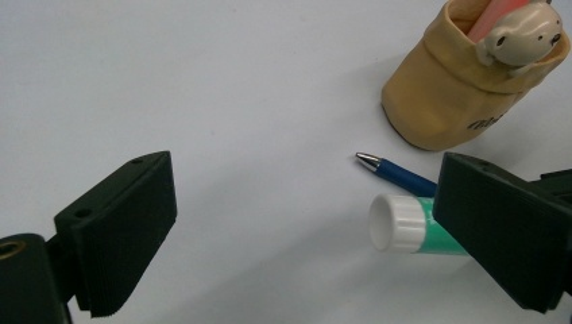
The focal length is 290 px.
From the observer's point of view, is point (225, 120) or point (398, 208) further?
point (225, 120)

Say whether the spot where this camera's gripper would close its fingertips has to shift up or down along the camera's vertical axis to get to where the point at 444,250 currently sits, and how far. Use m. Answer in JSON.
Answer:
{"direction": "down", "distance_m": 0.035}

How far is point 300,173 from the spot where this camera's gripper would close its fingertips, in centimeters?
7.6

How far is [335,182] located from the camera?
0.188 metres

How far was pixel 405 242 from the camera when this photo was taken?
0.414ft

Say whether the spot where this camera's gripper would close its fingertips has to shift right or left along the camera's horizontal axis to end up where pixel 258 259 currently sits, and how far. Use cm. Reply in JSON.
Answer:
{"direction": "left", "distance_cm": 2.5}

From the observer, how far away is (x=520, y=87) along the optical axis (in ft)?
0.528

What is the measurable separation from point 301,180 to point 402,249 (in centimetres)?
7.5

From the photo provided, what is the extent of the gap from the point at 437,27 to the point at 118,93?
0.207 m

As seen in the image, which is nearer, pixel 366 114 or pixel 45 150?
pixel 45 150

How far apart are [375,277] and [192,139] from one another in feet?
0.454

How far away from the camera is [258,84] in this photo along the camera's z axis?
22.3cm

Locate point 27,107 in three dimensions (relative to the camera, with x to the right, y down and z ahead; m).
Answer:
(-0.166, -0.035, 0.186)

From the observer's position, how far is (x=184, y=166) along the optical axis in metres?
0.180

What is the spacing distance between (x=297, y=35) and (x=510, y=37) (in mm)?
167

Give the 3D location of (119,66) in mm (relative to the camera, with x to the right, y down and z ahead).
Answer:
(-122, -70, 213)

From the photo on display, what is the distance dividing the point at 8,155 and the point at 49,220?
0.052 m

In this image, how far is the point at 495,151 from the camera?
0.221m

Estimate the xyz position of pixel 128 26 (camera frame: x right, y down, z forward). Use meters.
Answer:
(-0.128, -0.110, 0.236)

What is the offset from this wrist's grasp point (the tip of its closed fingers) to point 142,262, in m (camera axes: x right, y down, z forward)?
(-0.049, 0.026, -0.032)

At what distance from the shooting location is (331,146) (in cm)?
20.2

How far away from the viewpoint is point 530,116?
246 mm

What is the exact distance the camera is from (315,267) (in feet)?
0.522

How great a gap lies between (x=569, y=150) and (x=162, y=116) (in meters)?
0.312

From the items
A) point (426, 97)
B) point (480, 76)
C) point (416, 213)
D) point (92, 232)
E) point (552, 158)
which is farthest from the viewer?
point (552, 158)

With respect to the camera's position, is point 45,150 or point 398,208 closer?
point 398,208

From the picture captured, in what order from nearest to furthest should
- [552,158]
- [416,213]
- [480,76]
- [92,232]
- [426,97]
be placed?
1. [92,232]
2. [416,213]
3. [480,76]
4. [426,97]
5. [552,158]
